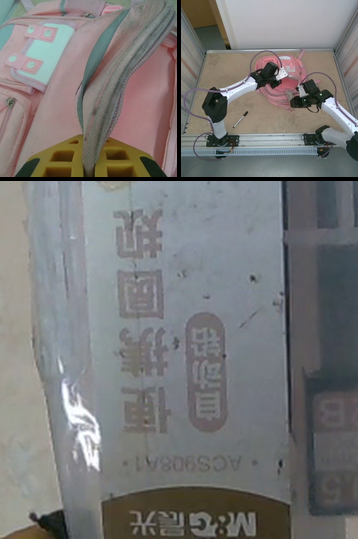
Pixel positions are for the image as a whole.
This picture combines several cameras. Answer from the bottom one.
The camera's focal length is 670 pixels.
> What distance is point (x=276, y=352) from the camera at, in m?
0.071 meters
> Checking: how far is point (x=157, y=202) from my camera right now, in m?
0.071 meters
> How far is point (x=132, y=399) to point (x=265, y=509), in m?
0.019 meters
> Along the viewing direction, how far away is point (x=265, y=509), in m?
0.074 meters
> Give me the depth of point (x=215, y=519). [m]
0.075 meters
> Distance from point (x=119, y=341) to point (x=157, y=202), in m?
0.016 meters
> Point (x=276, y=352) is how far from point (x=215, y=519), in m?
0.020 meters
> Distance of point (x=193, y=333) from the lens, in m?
0.072 meters
